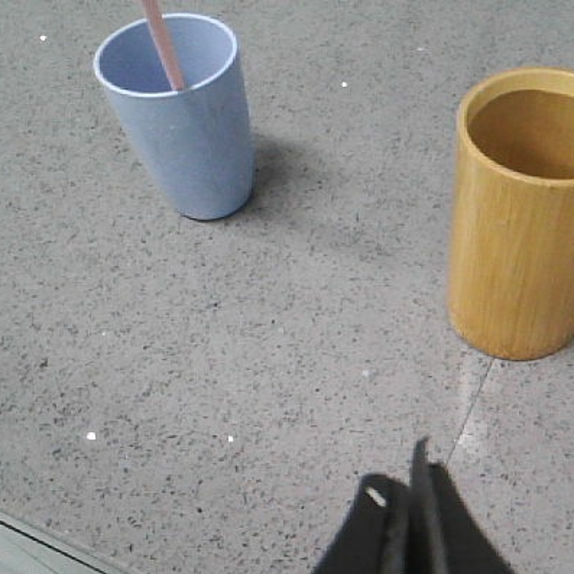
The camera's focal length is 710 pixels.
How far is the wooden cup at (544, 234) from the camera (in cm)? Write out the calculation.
True size ≈ 14.7 cm
Endpoints: (539, 356), (553, 69)
Size in pixels = √((553 - 539)² + (356 - 69)²) = 287 px
Depth = focal length · true size / size in pixels = 710 · 14.7 / 287 = 36.4 cm
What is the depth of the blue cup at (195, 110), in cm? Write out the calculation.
True size ≈ 7.1 cm
Endpoints: (131, 142), (243, 87)
Size in pixels = √((243 - 131)² + (142 - 87)²) = 125 px
Depth = focal length · true size / size in pixels = 710 · 7.1 / 125 = 40.3 cm
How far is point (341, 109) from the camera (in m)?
0.53
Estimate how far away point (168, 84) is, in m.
0.44
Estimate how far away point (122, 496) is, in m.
0.36
